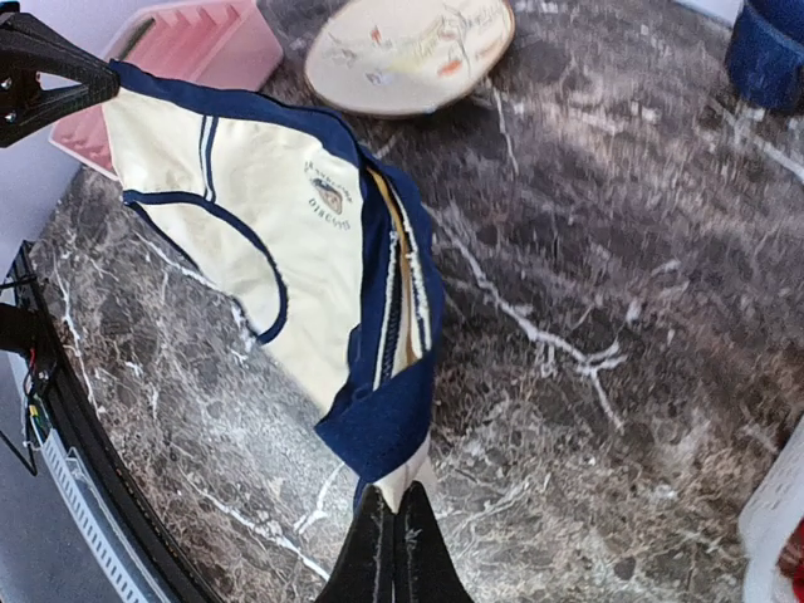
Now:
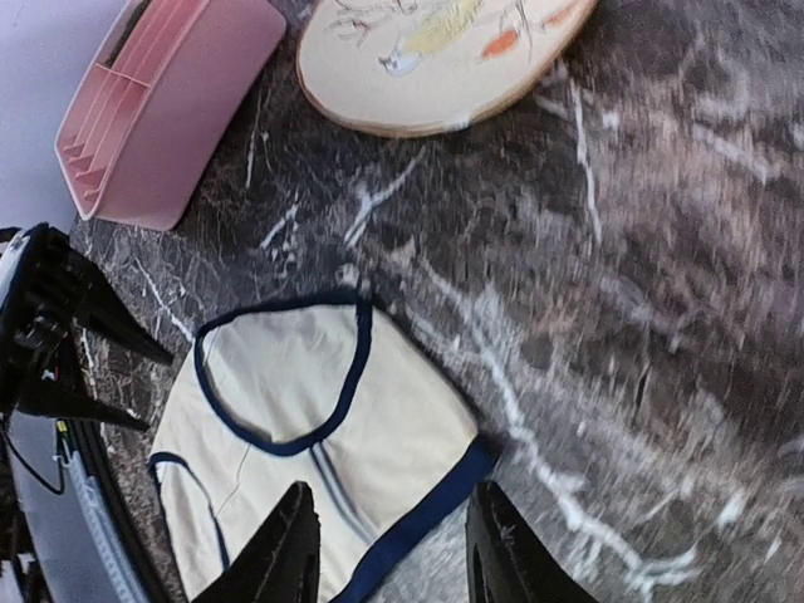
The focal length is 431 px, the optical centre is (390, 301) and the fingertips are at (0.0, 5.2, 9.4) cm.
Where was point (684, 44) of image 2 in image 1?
[563, 65]
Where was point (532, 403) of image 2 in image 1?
[489, 265]
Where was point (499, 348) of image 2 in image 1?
[463, 236]
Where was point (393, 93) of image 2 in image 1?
[378, 93]
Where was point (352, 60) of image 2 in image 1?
[346, 74]
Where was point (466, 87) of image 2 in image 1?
[429, 91]
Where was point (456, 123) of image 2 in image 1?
[423, 108]
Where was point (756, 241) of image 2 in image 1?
[612, 163]
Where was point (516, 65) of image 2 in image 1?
[461, 78]
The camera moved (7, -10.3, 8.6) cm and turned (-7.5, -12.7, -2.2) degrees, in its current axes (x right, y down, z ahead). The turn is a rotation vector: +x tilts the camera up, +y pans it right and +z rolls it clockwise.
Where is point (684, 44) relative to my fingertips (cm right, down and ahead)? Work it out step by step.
In image 1: (563, 65)
Lens distortion: significant, but it mostly cancels in the depth
Without the rotation = (563, 65) rotated by (7.5, 12.7, 2.2) degrees = (724, -44)
Shift in y = -44 − 44 = -88 px
Pixels from centre = -44 − 301 = -345 px
Depth = (focal length × move down − pixels from centre × move ahead) / shift = (431 × (-10.3) − (-345) × 8.6) / (-88) = (-4439.3 − (-2967)) / (-88) = -1472.3 / (-88) = 16.7 cm
Right of the camera ≈ 16.0 cm
Down from the camera ≈ -13.9 cm
From the fingertips = (right, down, depth) − fingertips = (16.0, -13.9, 16.7) − (0.0, 5.2, 9.4) = (16.0, -19.1, 7.3) cm
Would closing now pinch that exact spot? no
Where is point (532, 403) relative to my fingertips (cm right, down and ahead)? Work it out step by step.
In image 1: (489, 265)
Lens distortion: small
Without the rotation = (489, 265) rotated by (7.5, 12.7, 2.2) degrees = (603, 208)
Shift in y = 208 − 403 = -195 px
Pixels from centre = 208 − 301 = -93 px
Depth = (focal length × move down − pixels from centre × move ahead) / shift = (431 × (-10.3) − (-93) × 8.6) / (-195) = (-4439.3 − (-799.8)) / (-195) = -3639.5 / (-195) = 18.7 cm
Right of the camera ≈ 6.5 cm
Down from the camera ≈ 4.7 cm
From the fingertips = (right, down, depth) − fingertips = (6.5, 4.7, 18.7) − (0.0, 5.2, 9.4) = (6.5, -0.5, 9.3) cm
Would closing now pinch that exact spot? no
